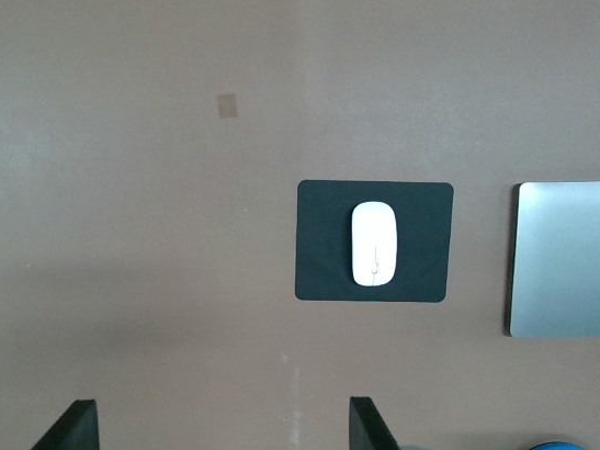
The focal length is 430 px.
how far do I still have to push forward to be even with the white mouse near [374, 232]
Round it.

Approximately 40 centimeters

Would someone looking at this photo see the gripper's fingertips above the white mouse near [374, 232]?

No

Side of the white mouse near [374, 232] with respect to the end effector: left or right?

Right

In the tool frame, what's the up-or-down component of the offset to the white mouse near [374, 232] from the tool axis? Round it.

4 centimeters up

